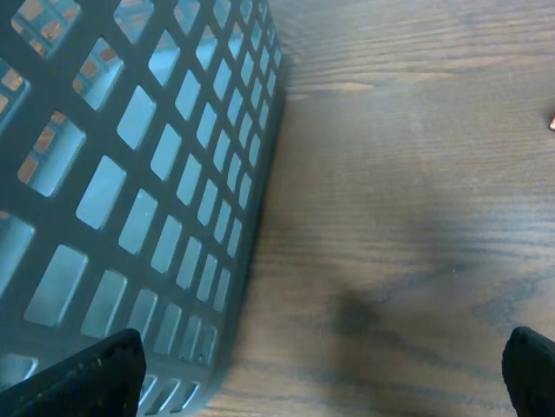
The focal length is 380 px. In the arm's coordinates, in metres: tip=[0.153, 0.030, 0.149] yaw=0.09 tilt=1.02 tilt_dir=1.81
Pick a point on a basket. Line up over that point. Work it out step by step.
Basket: pixel (113, 101)
Where the gripper would land: (385, 403)
Offset right in the image ≈ -0.073 m
Offset up in the image ≈ 0.084 m
Image right, in the arm's axes = (cos(yaw), sin(yaw)) = (cos(0.09), sin(0.09)) = (0.996, 0.090)
Image up, in the arm's axes = (-sin(yaw), cos(yaw)) = (-0.090, 0.996)
Move = offset right × image right + offset up × image up = -0.073 × (0.996, 0.090) + 0.084 × (-0.090, 0.996) = (-0.080, 0.077) m
Target = tip + move = (0.153, 0.030) + (-0.080, 0.077) = (0.073, 0.107) m
Distance to move = √((-0.080)² + 0.077²) = 0.111 m
Lined up before moving (within 0.02 m)? 0.111 ≥ 0.02, so no
